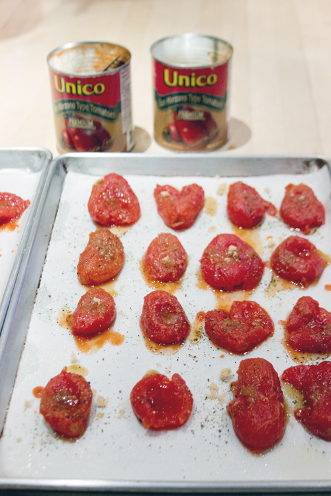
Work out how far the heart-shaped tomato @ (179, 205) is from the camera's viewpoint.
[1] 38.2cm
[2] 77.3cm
[2]
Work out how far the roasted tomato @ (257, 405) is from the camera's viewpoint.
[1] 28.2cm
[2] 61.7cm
[2]
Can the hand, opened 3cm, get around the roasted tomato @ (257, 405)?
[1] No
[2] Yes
[1]
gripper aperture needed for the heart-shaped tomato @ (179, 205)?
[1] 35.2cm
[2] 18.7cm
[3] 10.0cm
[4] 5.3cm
[4]
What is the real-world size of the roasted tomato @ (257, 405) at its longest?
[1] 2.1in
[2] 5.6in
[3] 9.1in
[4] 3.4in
[4]
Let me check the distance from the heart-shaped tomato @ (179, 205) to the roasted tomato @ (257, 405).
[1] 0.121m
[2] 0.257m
[2]
